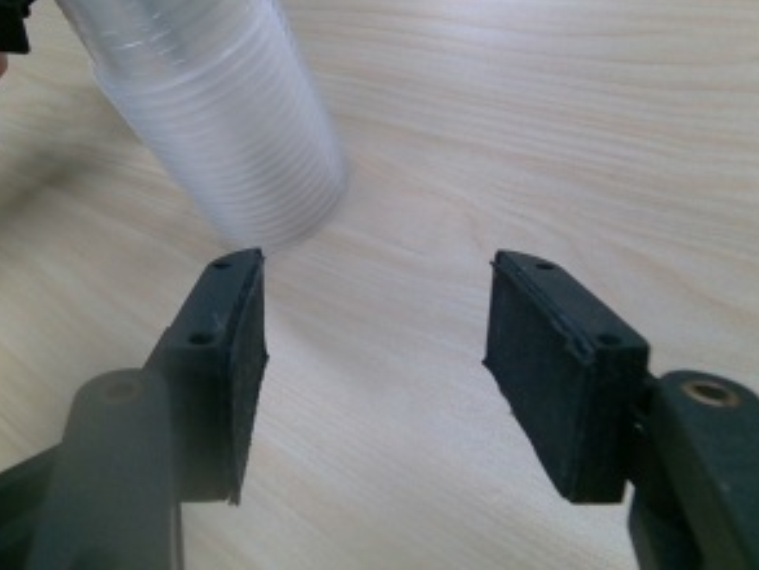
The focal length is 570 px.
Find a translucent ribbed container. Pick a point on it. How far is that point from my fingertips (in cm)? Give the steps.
Where the fingertips would meet: pixel (372, 291), depth ≈ 11.2 cm
Translucent ribbed container: pixel (169, 9), depth ≈ 16.6 cm
Forward = object depth - fingertip depth = 16.6 - 11.2 = 5.4 cm
Right of the fingertips ≈ -5.6 cm
Down from the fingertips ≈ -8.0 cm
Straight-line distance = √(forward² + right² + down²) = √(5.4² + (-5.6)² + (-8.0)²) = 11.2 cm
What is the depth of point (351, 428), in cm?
19.1
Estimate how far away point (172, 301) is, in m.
0.25
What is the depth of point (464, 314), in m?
0.20
